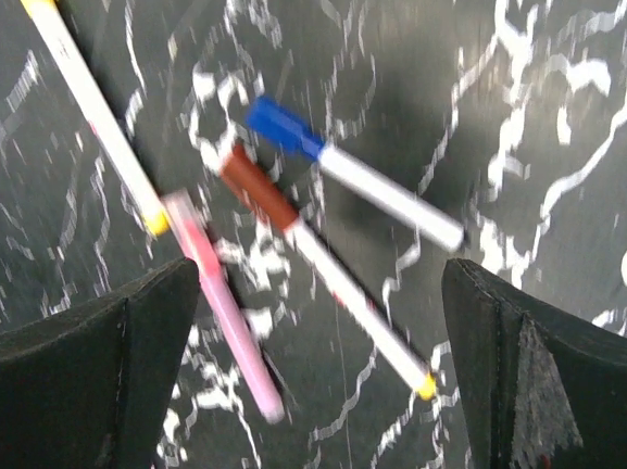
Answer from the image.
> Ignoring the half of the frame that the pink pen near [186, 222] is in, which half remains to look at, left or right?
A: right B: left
A: right
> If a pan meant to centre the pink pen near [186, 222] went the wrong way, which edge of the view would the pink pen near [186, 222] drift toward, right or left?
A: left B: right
A: left
